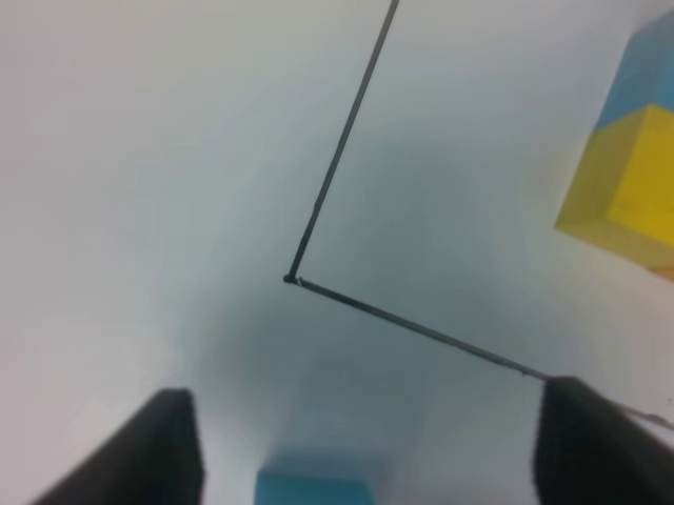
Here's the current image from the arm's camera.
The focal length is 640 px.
spatial distance point x=407, y=279 to the building block template located at x=628, y=180: 7.9 cm
camera depth of point x=527, y=144: 23.7 cm
measured distance point x=245, y=294 to point x=526, y=325: 10.2 cm
